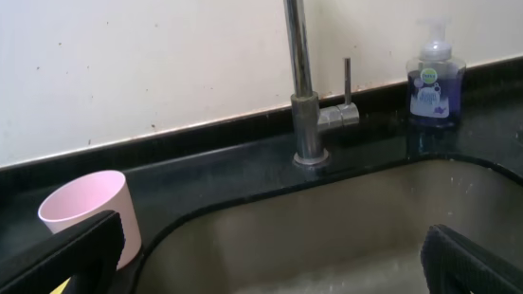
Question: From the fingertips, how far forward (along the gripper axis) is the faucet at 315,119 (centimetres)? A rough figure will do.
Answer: 31 centimetres along the approach axis.

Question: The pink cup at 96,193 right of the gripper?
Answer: No

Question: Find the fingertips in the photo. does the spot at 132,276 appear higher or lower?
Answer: In the photo, the spot at 132,276 appears lower than the fingertips.

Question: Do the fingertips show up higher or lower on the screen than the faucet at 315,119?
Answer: In the image, the fingertips appear lower than the faucet at 315,119.

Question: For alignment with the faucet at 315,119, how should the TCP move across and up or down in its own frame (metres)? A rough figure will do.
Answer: Move 0.05 metres right and 0.12 metres down.

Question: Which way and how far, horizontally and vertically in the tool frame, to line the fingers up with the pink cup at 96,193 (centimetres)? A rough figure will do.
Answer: Go 19 centimetres left and 14 centimetres down.

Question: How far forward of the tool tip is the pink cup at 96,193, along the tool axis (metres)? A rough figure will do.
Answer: The pink cup at 96,193 is 0.18 metres ahead.

